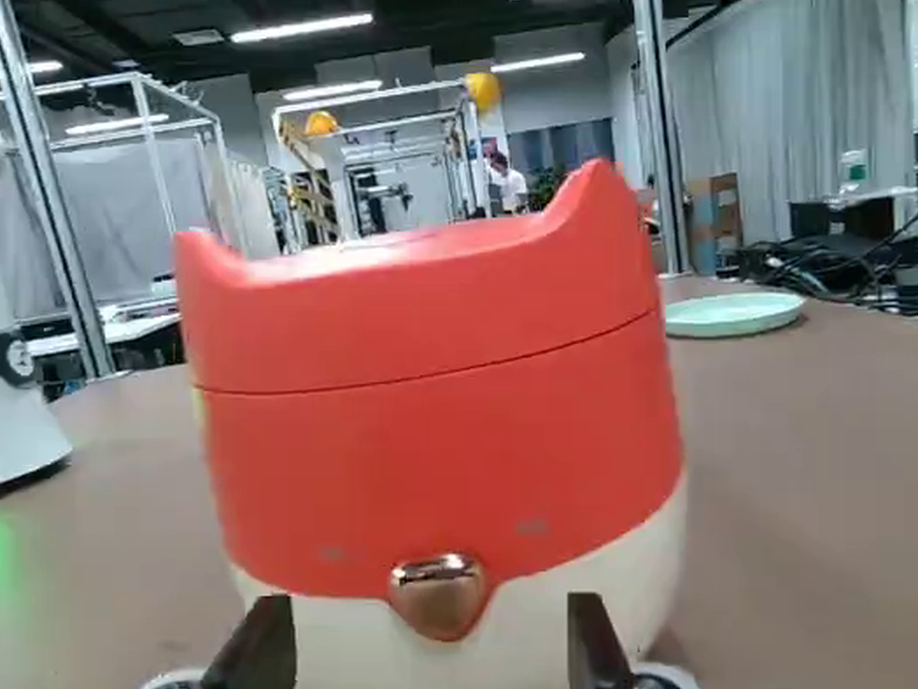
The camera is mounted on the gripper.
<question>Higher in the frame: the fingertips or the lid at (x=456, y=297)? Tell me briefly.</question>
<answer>In the frame, the lid at (x=456, y=297) appears higher than the fingertips.</answer>
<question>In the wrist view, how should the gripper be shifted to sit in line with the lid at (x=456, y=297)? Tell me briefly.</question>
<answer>You'd go 0 centimeters to the right and 7 centimeters up.</answer>
